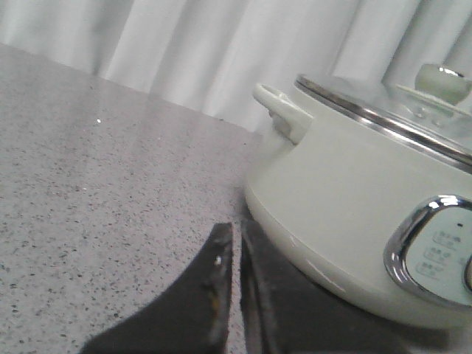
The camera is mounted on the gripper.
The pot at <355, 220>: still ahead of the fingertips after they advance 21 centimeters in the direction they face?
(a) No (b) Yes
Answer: (a) No
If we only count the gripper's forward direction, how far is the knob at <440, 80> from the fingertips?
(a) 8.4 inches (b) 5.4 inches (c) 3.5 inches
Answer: (a) 8.4 inches
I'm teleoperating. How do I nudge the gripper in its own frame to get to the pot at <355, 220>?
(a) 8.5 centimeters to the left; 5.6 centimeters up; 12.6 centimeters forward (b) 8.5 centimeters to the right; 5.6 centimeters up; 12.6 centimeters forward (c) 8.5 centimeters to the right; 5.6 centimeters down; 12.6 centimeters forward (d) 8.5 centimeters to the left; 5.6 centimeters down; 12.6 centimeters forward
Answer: (c) 8.5 centimeters to the right; 5.6 centimeters down; 12.6 centimeters forward
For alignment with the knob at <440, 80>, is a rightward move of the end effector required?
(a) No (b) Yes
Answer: (b) Yes
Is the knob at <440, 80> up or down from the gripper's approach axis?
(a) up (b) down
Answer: (a) up
